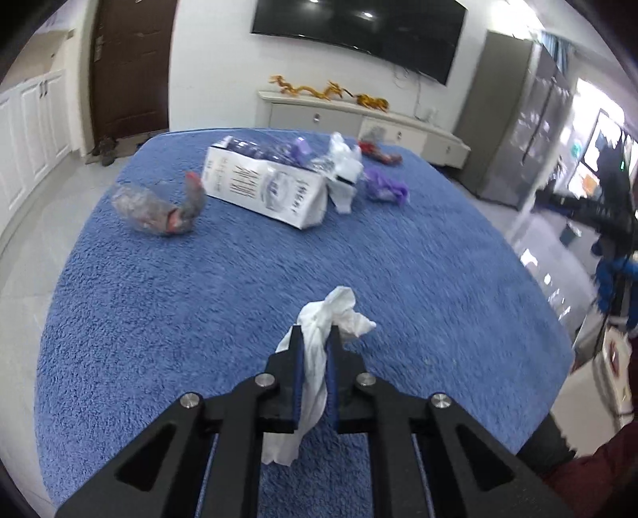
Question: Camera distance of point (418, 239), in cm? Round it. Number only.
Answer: 27

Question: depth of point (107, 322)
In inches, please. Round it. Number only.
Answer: 5

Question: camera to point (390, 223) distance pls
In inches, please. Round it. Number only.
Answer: 11

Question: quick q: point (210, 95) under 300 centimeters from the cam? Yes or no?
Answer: yes

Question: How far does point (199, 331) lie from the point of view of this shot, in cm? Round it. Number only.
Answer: 15

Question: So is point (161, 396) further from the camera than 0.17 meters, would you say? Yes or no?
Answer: no

